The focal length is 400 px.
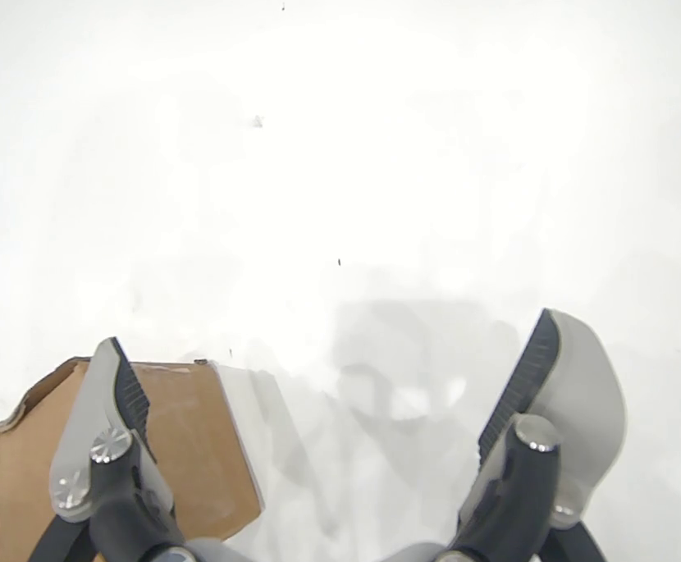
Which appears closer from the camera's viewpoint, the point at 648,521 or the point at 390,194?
the point at 648,521

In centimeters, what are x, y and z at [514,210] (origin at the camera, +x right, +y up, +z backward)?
(8.1, 3.2, -18.9)

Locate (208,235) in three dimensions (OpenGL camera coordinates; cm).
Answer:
(-7.5, 2.8, -23.4)

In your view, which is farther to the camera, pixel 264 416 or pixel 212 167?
pixel 212 167

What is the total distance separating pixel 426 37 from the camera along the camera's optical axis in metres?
0.223

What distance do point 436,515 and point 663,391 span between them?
10.2cm

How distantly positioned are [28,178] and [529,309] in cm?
36.6

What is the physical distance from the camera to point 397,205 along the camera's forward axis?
0.205m

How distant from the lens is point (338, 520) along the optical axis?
0.176 meters

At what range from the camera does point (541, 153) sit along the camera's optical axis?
19.2 cm

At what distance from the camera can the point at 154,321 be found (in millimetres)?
231

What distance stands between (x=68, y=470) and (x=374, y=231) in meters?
0.166

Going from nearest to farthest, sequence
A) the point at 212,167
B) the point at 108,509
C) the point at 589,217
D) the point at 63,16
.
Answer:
the point at 108,509, the point at 589,217, the point at 212,167, the point at 63,16

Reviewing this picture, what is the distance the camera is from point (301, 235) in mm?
217

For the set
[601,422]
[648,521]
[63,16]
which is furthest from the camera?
[63,16]

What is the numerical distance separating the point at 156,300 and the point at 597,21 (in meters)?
0.270

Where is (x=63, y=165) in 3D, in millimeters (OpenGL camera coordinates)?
(-208, 90, -289)

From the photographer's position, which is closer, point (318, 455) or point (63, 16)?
point (318, 455)

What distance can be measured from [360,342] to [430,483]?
0.070m

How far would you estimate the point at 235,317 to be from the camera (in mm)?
216

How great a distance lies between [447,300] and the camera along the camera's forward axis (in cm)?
18.7

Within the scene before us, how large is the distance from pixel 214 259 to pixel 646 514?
0.228 meters

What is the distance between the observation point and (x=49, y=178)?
0.291 metres
